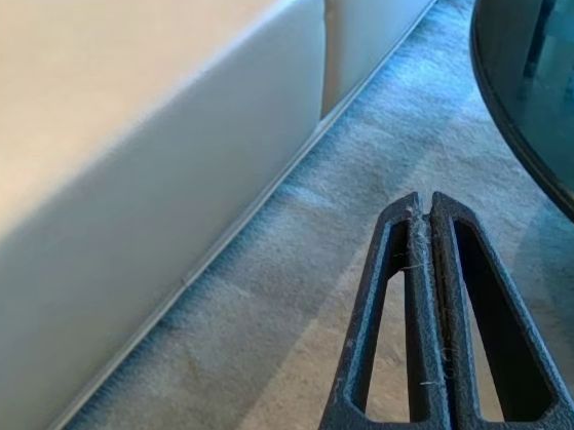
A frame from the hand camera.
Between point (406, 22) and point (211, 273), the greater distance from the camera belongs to point (406, 22).
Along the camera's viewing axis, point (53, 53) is 70.3 centimetres out.
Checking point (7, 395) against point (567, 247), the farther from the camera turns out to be point (567, 247).
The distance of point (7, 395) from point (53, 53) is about 33.3 centimetres.
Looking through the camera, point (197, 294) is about 101.4 centimetres away.
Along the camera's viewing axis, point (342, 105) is 113.3 centimetres out.
